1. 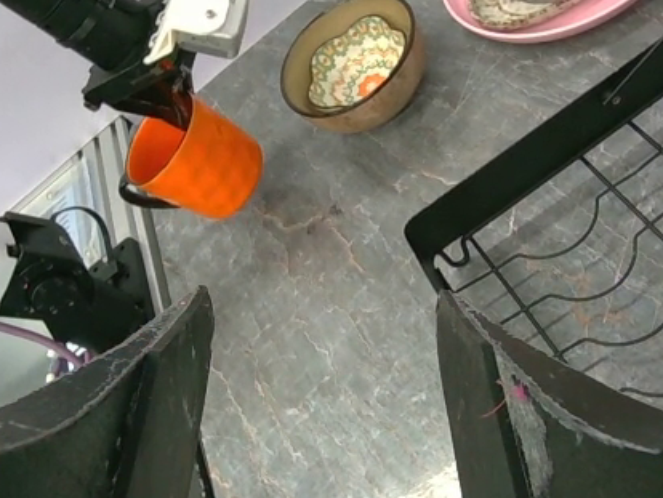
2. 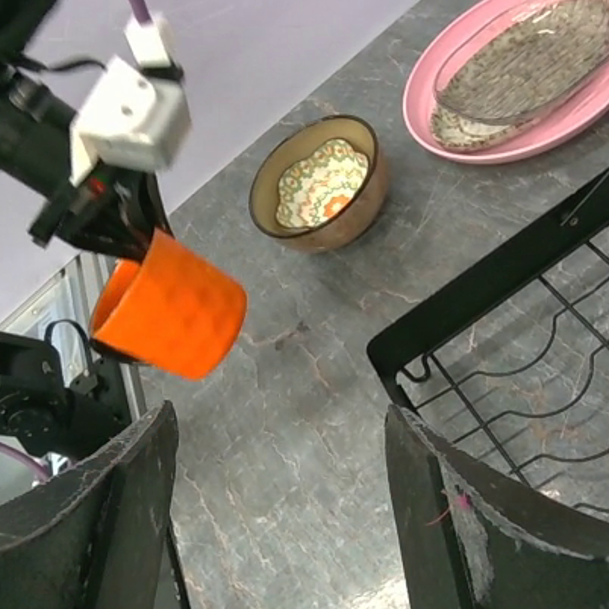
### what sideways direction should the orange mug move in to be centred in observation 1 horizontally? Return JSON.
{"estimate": "right"}

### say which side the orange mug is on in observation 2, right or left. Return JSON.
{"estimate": "left"}

